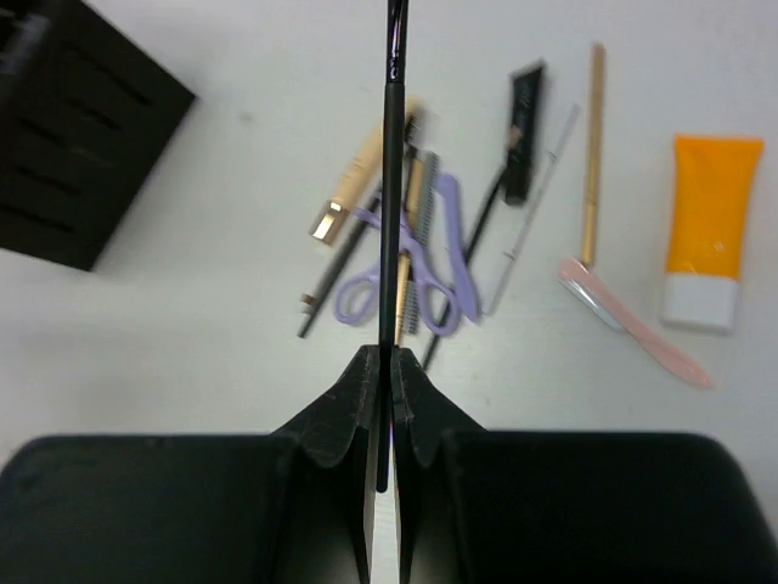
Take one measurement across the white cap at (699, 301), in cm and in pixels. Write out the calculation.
Physical size ≈ 2.9 cm
Opposite edges: (697, 328), (703, 275)
Size in the image = √((703 - 697)² + (328 - 275)²) = 53 px
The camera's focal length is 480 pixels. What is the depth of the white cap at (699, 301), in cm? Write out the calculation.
Distance = focal length × physical size / size in the image = 480 × 2.9 / 53 = 26.3 cm
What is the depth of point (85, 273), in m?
0.404
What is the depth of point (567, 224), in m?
0.288
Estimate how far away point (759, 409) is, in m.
0.242
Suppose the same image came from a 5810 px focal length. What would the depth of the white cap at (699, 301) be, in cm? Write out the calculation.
Distance = focal length × physical size / size in the image = 5810 × 2.9 / 53 = 317.9 cm
